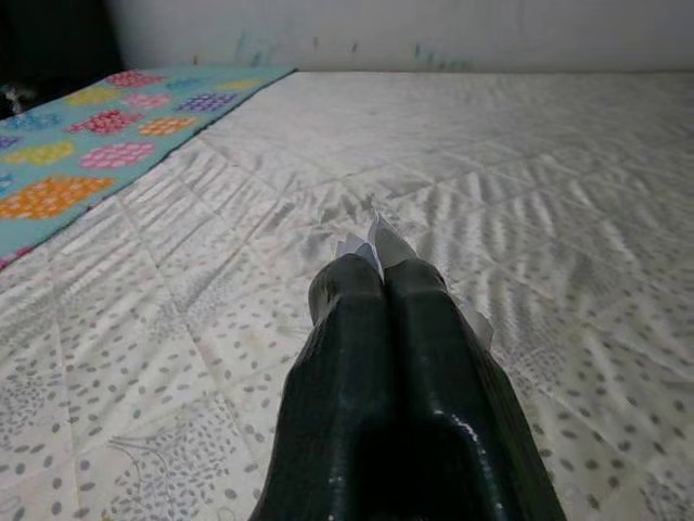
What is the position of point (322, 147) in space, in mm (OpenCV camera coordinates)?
(-45, -192, 762)

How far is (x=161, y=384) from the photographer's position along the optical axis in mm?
333

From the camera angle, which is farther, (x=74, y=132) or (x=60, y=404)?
(x=74, y=132)

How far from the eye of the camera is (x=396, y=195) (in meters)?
0.587

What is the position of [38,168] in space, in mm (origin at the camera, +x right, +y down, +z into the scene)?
(-521, -151, 734)

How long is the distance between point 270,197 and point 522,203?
1.086 feet

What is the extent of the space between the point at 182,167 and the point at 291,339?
0.464 meters

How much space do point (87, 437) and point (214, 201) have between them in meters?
0.363

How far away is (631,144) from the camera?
720mm

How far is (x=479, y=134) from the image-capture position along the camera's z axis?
782mm

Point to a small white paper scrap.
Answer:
(374, 242)

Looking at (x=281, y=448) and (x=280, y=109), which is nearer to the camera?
(x=281, y=448)

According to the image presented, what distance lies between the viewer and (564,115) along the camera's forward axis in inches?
33.97

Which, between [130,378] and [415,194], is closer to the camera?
[130,378]

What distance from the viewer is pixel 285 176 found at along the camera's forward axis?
66.1 cm

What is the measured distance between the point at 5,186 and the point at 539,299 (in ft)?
2.537

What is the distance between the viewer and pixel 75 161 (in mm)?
756

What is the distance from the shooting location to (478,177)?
2.060 ft
